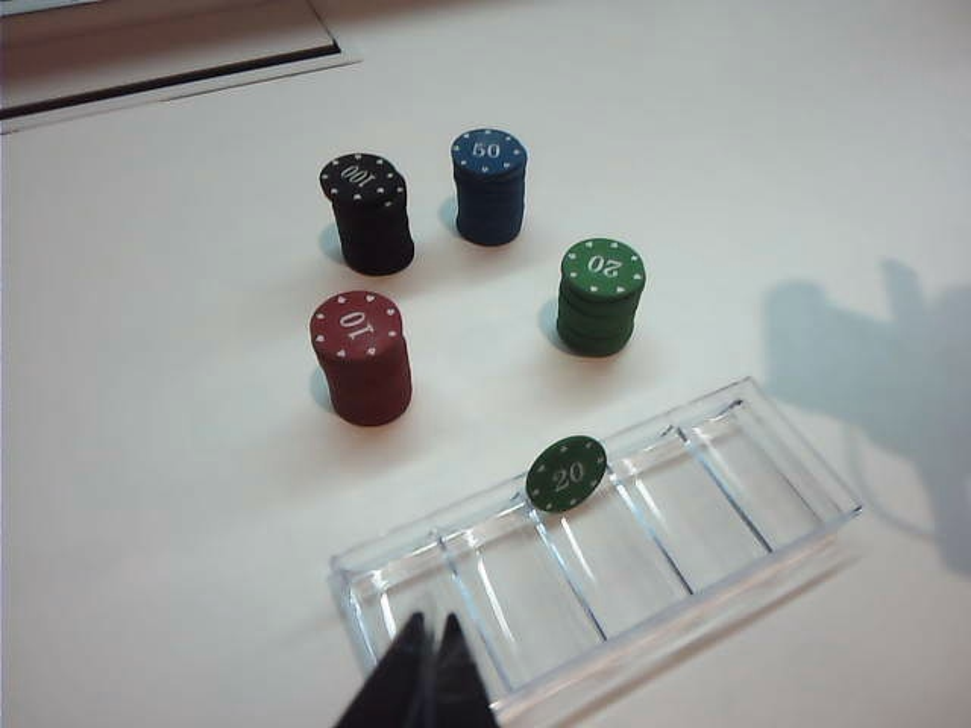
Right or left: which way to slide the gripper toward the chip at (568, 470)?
Right!

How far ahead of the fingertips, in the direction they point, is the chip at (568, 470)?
That'd be 166 millimetres.

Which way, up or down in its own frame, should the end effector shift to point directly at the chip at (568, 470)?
You'd move down.

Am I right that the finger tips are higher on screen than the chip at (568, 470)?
No.

